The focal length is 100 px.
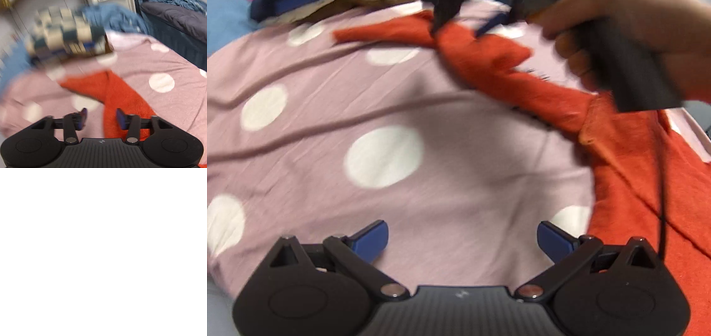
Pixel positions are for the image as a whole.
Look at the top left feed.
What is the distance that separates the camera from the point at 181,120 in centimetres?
17.3

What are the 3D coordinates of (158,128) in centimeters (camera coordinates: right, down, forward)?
(4.1, 3.3, 6.5)

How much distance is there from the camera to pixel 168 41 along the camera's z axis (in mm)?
753

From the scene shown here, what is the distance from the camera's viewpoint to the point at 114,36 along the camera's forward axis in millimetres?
415

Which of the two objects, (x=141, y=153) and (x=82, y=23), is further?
(x=82, y=23)

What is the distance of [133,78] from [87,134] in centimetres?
18.4

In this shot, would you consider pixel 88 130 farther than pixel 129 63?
No

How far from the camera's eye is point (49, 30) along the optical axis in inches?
10.44

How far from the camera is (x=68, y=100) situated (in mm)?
290

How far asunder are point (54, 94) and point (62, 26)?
22.5 centimetres

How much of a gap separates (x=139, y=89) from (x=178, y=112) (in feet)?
0.374

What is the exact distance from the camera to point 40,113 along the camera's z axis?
0.922ft

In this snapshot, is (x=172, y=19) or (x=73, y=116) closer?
(x=73, y=116)

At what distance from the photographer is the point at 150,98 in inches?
8.98

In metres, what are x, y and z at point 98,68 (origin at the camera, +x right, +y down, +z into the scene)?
(-0.016, -0.049, 0.326)

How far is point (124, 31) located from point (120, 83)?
0.984 feet

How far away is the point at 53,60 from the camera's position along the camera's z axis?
331 mm
